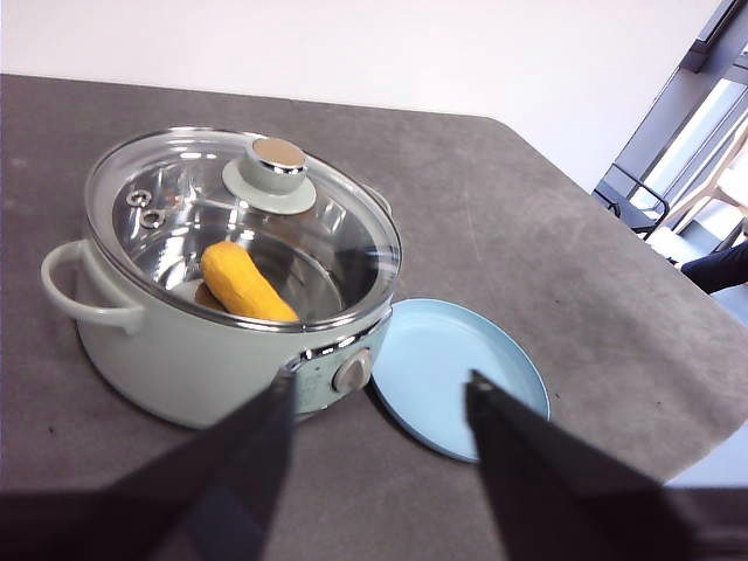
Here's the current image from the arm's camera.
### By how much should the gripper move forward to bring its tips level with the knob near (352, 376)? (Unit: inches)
The remaining forward travel before the fingers are even with the knob near (352, 376) is 9.2 in.

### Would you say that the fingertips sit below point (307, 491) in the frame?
No.

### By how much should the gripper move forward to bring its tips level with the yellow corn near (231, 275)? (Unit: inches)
The remaining forward travel before the fingers are even with the yellow corn near (231, 275) is 11.2 in.

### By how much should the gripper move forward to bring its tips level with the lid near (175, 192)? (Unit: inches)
The remaining forward travel before the fingers are even with the lid near (175, 192) is 13.0 in.

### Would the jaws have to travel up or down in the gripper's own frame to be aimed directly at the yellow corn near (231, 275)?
To aim directly at the yellow corn near (231, 275), the end effector must shift, in its own frame, down.

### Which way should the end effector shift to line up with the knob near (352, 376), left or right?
With the gripper as reference, the knob near (352, 376) sits to the left.

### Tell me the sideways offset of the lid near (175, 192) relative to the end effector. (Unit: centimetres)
For the fingers to line up with the lid near (175, 192), the hand should shift 17.3 cm to the left.

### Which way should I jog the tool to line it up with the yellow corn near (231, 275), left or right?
Relative to the gripper, the yellow corn near (231, 275) is on the left.

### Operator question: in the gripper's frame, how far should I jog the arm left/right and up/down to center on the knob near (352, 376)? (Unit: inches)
To center the knob near (352, 376) on the tool axis, the gripper moves 0.9 in to the left and 5.3 in down.

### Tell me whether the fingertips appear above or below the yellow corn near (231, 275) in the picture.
The fingertips appear below the yellow corn near (231, 275) in the picture.

